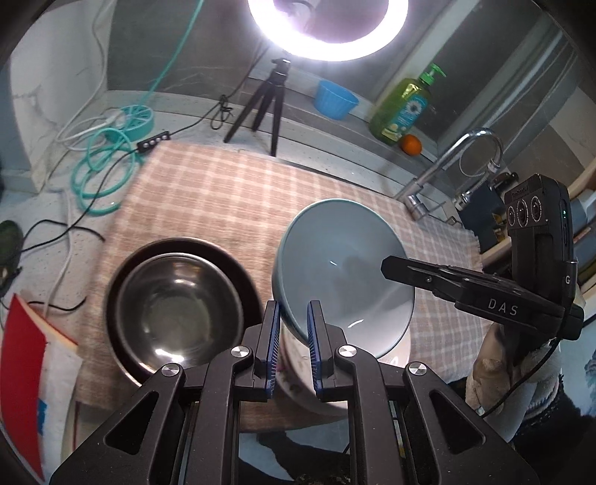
how far away is the pale blue bowl at [343, 254] from the camera in this shot
Use m. A rough figure will do. Leave out the unit.
=> 0.17
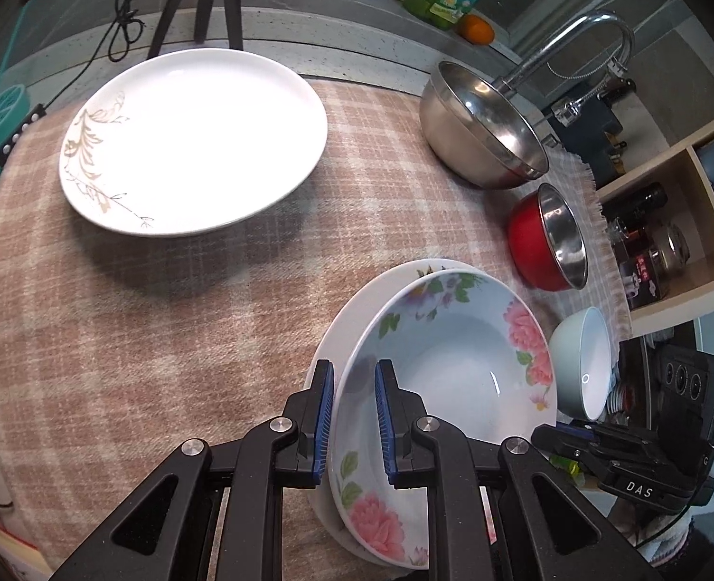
how far away is the floral deep plate at [450, 371] from the camera in this shot
Use m. A rough figure will do. Leave out the unit.
=> 0.17
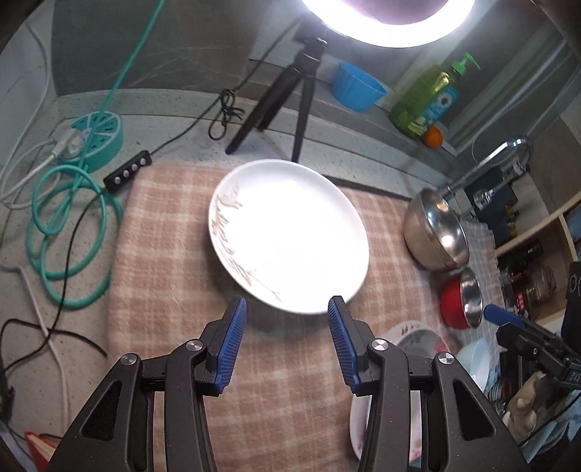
how far away is the floral bowl at [414, 334] from the camera in this shot
Use m. A rough figure will do. Leave out the unit.
=> 0.22
